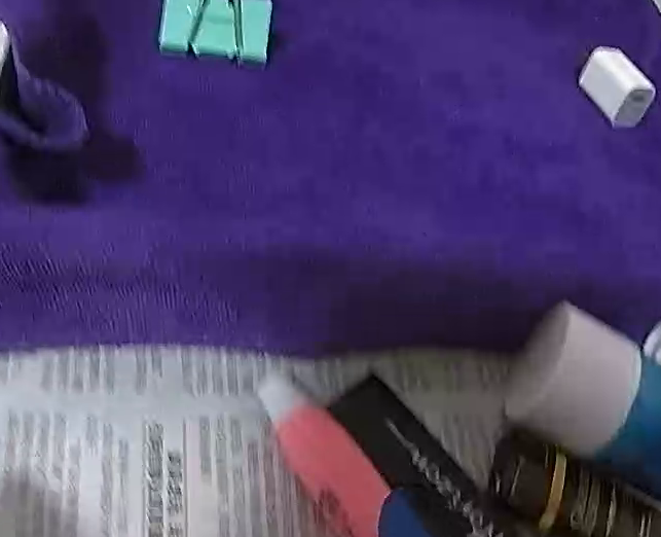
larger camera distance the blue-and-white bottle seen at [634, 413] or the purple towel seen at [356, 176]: purple towel
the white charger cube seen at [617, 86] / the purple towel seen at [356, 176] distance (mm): 163
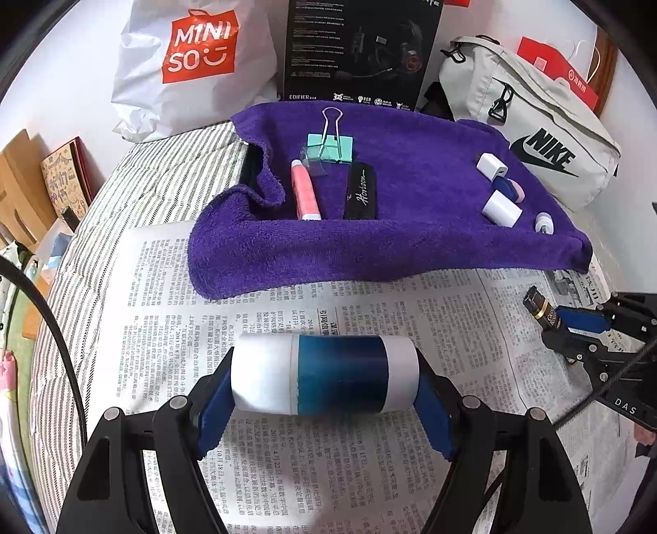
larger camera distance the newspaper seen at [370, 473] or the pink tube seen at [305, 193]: pink tube
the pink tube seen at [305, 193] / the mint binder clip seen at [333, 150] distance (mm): 78
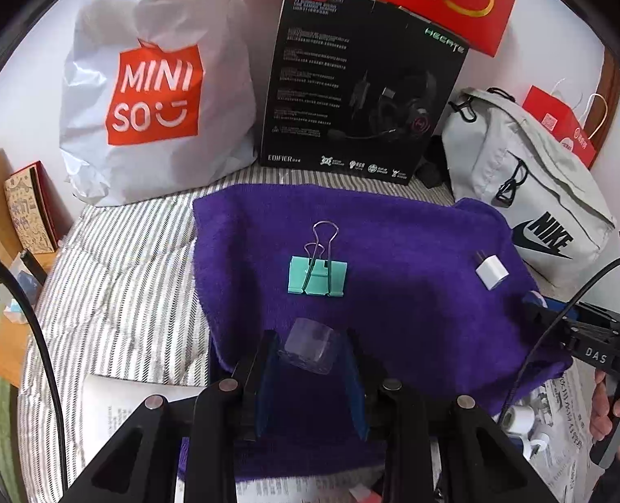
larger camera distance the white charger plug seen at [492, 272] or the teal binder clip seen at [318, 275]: white charger plug
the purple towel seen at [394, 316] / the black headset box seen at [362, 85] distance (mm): 237
